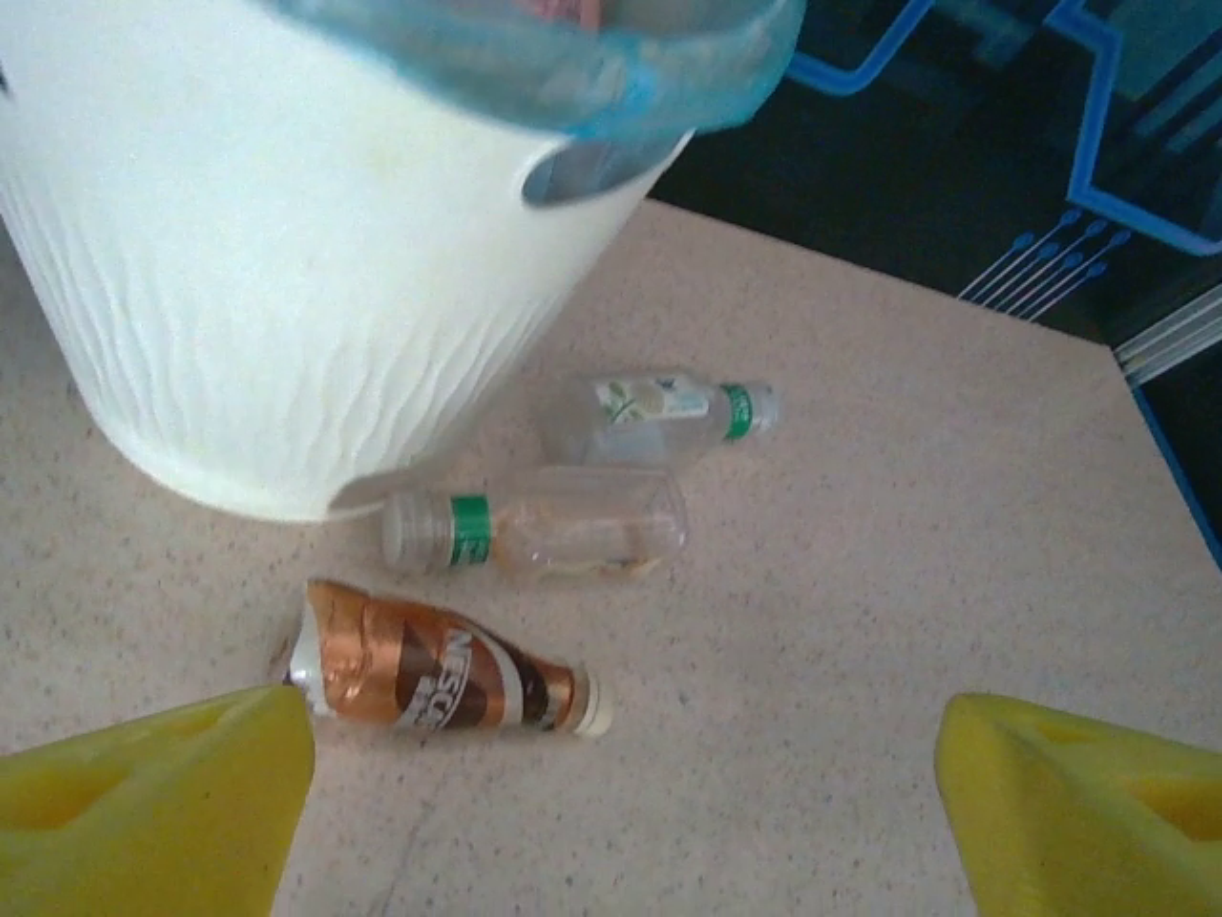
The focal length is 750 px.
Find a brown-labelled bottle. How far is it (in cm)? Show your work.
Location: (449, 684)
Endpoints: (439, 730), (466, 617)
Apparent span = √((466 − 439)² + (730 − 617)²) = 116 px
Real span ≈ 5.0 cm
Distance = focal length × real span / apparent span = 750 × 5.0 / 116 = 32.3 cm
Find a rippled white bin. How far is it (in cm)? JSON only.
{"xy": [289, 251], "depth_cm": 20.1}
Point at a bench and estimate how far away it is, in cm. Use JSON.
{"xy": [917, 575], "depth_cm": 55.9}
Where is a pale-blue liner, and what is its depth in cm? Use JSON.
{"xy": [575, 79], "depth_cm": 15.7}
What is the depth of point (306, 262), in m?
0.206
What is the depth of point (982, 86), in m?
0.574
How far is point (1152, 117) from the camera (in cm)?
60.9
